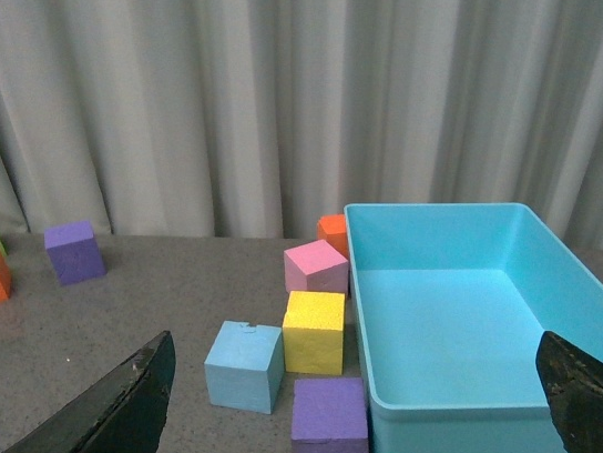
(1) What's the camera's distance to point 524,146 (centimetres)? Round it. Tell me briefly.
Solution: 64 centimetres, roughly.
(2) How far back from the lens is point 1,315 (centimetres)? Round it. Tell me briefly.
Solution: It's about 55 centimetres away.
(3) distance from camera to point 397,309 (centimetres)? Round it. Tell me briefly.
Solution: Roughly 55 centimetres from the viewpoint.
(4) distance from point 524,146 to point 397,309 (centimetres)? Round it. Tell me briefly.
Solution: Looks like 32 centimetres.
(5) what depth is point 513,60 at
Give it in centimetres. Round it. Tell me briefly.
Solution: Close to 60 centimetres.
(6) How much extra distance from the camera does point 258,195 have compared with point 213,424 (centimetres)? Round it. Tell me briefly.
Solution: Looks like 29 centimetres.
